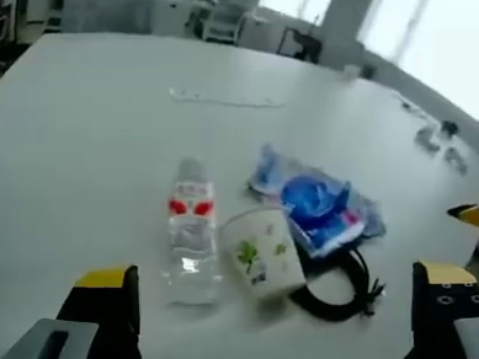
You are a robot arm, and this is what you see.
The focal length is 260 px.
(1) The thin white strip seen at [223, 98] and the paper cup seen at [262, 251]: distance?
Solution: 44.8 cm.
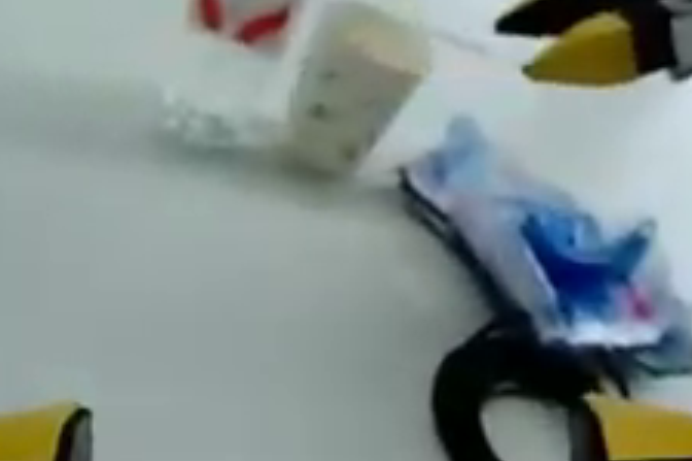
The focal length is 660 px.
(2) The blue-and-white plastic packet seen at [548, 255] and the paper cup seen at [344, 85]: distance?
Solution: 13.4 cm.
